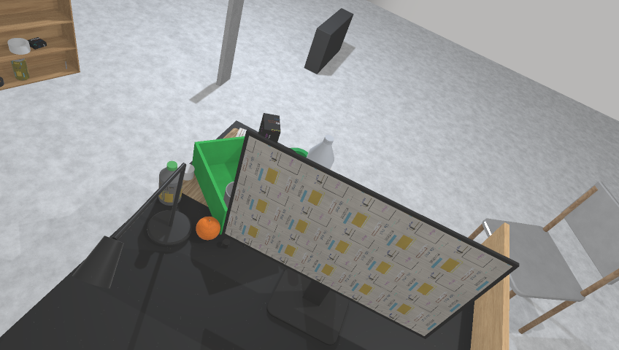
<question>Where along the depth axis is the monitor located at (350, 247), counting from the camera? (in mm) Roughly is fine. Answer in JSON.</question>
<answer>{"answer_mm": 919}</answer>
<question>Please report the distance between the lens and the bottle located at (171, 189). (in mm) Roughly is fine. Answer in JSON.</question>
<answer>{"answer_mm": 1185}</answer>
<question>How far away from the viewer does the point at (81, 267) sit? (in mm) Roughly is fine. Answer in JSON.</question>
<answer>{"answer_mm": 751}</answer>
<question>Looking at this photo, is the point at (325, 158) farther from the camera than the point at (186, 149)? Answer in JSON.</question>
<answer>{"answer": false}</answer>
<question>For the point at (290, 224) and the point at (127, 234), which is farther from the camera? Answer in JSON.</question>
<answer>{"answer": "point at (127, 234)"}</answer>
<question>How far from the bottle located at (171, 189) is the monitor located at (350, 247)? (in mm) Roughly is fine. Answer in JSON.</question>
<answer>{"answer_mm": 598}</answer>
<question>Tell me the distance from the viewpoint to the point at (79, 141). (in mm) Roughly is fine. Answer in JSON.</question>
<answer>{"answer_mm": 2207}</answer>
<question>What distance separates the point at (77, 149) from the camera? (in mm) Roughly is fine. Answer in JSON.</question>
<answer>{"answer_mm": 2160}</answer>
